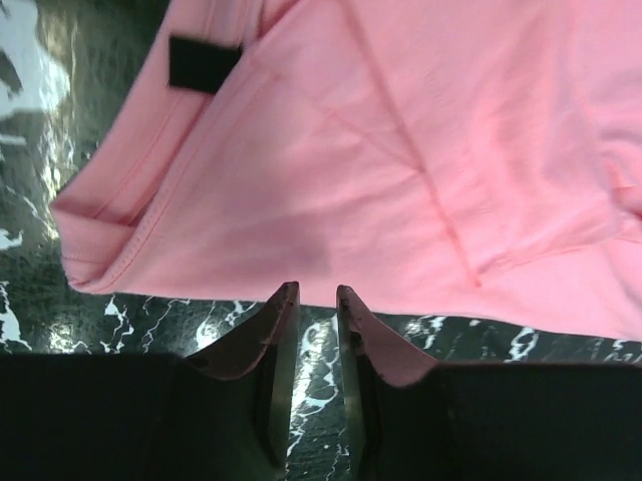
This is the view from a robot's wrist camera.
| jaw tips to the pink cloth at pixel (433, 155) forward along the tool axis (cm) | 6 |
| side shift to align with the pink cloth (cm; count right as positive) | 5 |
